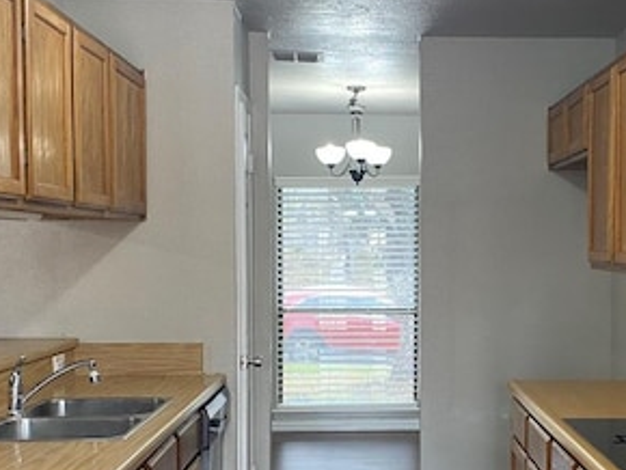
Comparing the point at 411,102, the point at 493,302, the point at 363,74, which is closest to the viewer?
the point at 493,302

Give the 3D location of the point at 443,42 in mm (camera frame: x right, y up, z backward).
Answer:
(667, 979, -4926)

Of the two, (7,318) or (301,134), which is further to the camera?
(301,134)

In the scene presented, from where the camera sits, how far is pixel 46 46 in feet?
10.3

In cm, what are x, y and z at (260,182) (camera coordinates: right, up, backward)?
(-27, 27, -510)

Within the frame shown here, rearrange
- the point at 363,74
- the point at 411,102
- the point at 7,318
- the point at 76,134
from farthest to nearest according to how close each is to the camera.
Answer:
1. the point at 411,102
2. the point at 363,74
3. the point at 7,318
4. the point at 76,134

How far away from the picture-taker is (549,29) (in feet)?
15.3

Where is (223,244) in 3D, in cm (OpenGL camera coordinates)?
(-38, -4, -426)

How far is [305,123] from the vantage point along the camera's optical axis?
8.20 metres

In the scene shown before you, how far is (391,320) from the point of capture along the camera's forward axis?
8.06 metres

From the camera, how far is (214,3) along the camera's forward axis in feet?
14.1

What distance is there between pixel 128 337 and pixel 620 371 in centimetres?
236

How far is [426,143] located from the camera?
492 centimetres

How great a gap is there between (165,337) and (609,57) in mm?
2583

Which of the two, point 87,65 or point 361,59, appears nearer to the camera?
point 87,65

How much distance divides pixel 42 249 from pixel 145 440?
5.13 feet

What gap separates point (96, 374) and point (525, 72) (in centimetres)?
256

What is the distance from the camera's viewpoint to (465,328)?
16.1ft

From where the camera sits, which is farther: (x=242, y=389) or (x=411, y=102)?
(x=411, y=102)

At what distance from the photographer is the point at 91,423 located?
3520mm

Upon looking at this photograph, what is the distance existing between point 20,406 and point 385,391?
492 cm

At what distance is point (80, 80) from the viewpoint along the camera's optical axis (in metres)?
3.47

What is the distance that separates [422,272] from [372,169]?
122 inches
